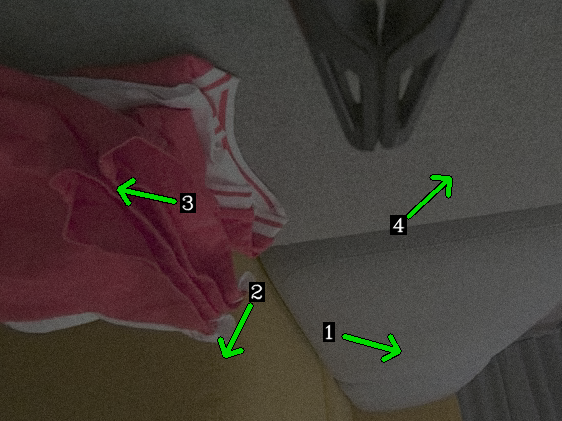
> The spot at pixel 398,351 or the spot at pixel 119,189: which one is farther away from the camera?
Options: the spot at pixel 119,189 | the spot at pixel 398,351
the spot at pixel 398,351
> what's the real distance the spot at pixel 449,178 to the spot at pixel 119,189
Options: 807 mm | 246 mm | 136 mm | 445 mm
246 mm
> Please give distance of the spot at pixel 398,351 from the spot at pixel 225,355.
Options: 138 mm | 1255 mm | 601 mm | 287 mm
601 mm
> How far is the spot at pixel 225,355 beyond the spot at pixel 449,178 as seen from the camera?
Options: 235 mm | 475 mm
235 mm
